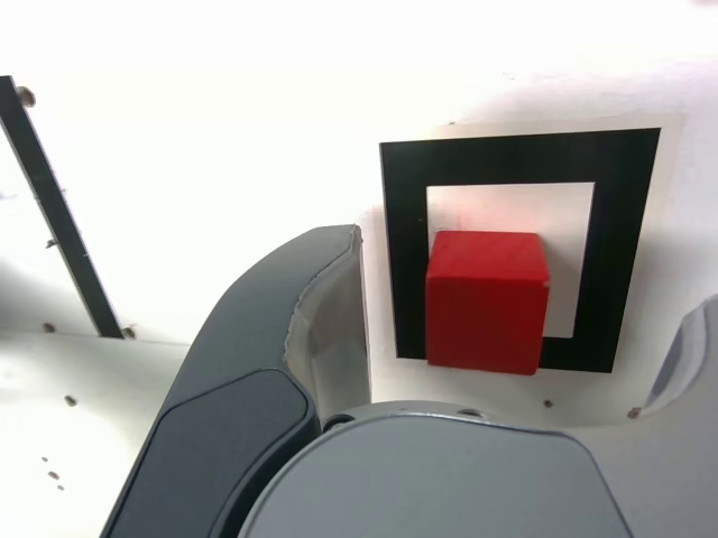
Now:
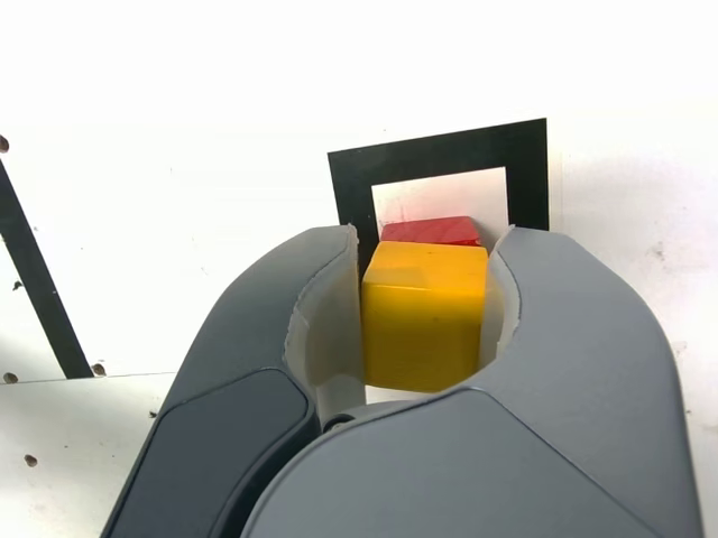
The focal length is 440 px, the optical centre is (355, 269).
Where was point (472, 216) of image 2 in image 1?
[542, 235]
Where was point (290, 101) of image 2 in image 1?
[341, 77]
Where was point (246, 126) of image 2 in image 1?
[288, 102]
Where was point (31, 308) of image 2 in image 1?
[65, 267]
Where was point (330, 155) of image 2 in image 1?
[383, 146]
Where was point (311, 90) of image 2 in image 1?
[367, 66]
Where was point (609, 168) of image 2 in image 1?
out of view
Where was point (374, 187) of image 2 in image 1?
[429, 188]
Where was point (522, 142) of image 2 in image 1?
[622, 155]
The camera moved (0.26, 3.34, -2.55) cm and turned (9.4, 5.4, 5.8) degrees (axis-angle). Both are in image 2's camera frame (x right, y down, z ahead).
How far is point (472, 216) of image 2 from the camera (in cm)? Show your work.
Match in image 1: (542, 235)
Lens distortion: small
Without the rotation = (542, 235) rotated by (-9.4, -5.4, -5.8) degrees = (494, 291)
Shift in y = 291 - 216 = 75 px
Pixels from centre = 291 - 269 = 22 px
Depth = (focal length * move down - pixels from centre * move ahead) / shift = (440 * 3.34 - 22 * (-2.55)) / 75 = (1469.6 - (-56.1)) / 75 = 1525.7 / 75 = 20.3 cm
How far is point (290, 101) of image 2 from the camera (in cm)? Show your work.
Match in image 1: (341, 77)
Lens distortion: small
Without the rotation = (341, 77) rotated by (-9.4, -5.4, -5.8) degrees = (286, 161)
Shift in y = 161 - 101 = 60 px
Pixels from centre = 161 - 269 = -108 px
Depth = (focal length * move down - pixels from centre * move ahead) / shift = (440 * 3.34 - (-108) * (-2.55)) / 60 = (1469.6 - 275.4) / 60 = 1194.2 / 60 = 19.9 cm
